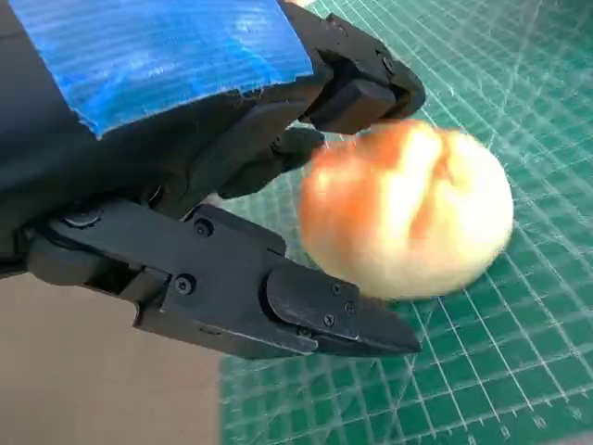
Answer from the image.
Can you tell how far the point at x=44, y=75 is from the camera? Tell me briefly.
It's 0.051 m away.
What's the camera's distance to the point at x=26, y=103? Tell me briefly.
Somewhere near 0.050 m.
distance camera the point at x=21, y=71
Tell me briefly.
0.051 m.
